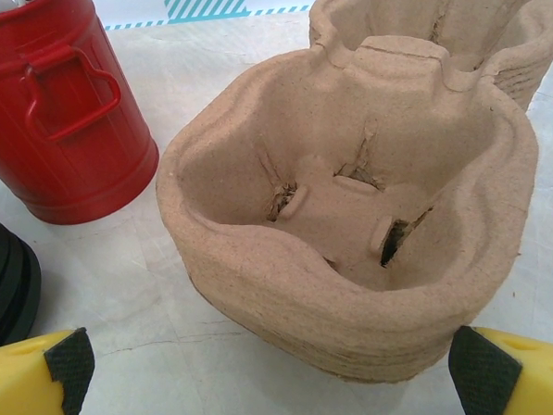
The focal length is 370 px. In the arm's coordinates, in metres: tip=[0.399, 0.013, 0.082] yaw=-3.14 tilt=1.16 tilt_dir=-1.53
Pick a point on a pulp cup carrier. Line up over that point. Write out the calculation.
Pulp cup carrier: at (362, 219)
Spot straight below the gripper: (285, 409)
Error right in the picture ≈ 0.034 m
Error up in the picture ≈ 0.057 m
Picture right, in the arm's axes = (cos(yaw), sin(yaw)) = (cos(-3.14), sin(-3.14)) = (-1.000, -0.002)
Picture up, in the arm's axes = (-sin(yaw), cos(yaw)) = (0.002, -1.000)
Move = error right × picture right + error up × picture up = 0.034 × (-1.000, -0.002) + 0.057 × (0.002, -1.000) = (-0.034, -0.057) m
New position = tip + move = (0.399, 0.013) + (-0.034, -0.057) = (0.365, -0.044) m
Length of the move = √((-0.034)² + (-0.057)²) = 0.066 m
Already lined up (within 0.02 m)? 0.066 ≥ 0.02, so no
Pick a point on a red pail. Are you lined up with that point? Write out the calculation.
Red pail: at (56, 126)
Spot straight below the gripper: (285, 409)
Error right in the picture ≈ -0.100 m
Error up in the picture ≈ 0.106 m
Picture right, in the arm's axes = (cos(yaw), sin(yaw)) = (cos(-3.14), sin(-3.14)) = (-1.000, -0.002)
Picture up, in the arm's axes = (-sin(yaw), cos(yaw)) = (0.002, -1.000)
Move = error right × picture right + error up × picture up = -0.100 × (-1.000, -0.002) + 0.106 × (0.002, -1.000) = (0.100, -0.106) m
New position = tip + move = (0.399, 0.013) + (0.100, -0.106) = (0.499, -0.093) m
Length of the move = √(0.100² + (-0.106)²) = 0.146 m
Lined up (within 0.02 m)? 0.146 ≥ 0.02, so no
